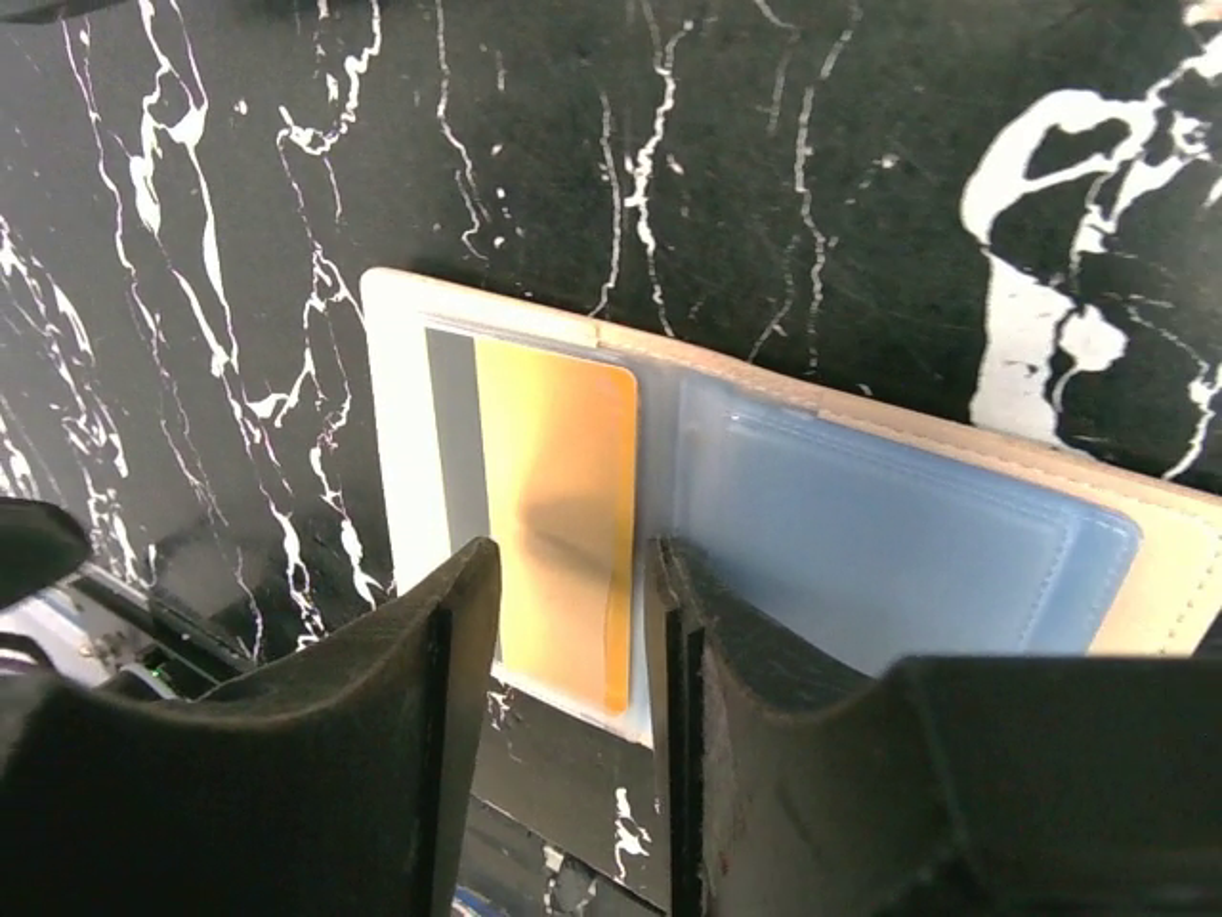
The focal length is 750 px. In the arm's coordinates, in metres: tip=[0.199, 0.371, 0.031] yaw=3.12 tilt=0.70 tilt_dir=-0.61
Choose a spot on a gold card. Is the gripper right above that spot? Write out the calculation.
Gold card: pixel (558, 415)
Going straight down, the gripper lands at: (599, 527)
Gap right in the image ~ -0.010 m
Gap up in the image ~ 0.023 m
Image right, in the arm's axes = (cos(yaw), sin(yaw)) = (cos(3.12), sin(3.12)) = (-1.000, 0.022)
Image up, in the arm's axes = (-sin(yaw), cos(yaw)) = (-0.022, -1.000)
Move = gap right * image right + gap up * image up = -0.010 * (-1.000, 0.022) + 0.023 * (-0.022, -1.000) = (0.009, -0.023) m
Goal = tip + move = (0.199, 0.371) + (0.009, -0.023) = (0.208, 0.348) m
Distance to move = sqrt(0.009**2 + (-0.023)**2) = 0.025 m
Lined up (within 0.02 m)? 0.025 >= 0.02, so no
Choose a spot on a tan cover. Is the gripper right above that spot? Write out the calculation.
Tan cover: pixel (1169, 600)
Going straight down, the gripper lands at: (599, 527)
Gap right in the image ~ 0.094 m
Gap up in the image ~ 0.023 m (measured in the arm's xy plane; from this camera angle, the point appears below the landing spot)
Image right, in the arm's axes = (cos(yaw), sin(yaw)) = (cos(3.12), sin(3.12)) = (-1.000, 0.022)
Image up, in the arm's axes = (-sin(yaw), cos(yaw)) = (-0.022, -1.000)
Move = gap right * image right + gap up * image up = 0.094 * (-1.000, 0.022) + 0.023 * (-0.022, -1.000) = (-0.095, -0.021) m
Goal = tip + move = (0.199, 0.371) + (-0.095, -0.021) = (0.104, 0.350) m
Distance to move = sqrt((-0.095)**2 + (-0.021)**2) = 0.097 m
Lined up (within 0.02 m)? 0.097 >= 0.02, so no
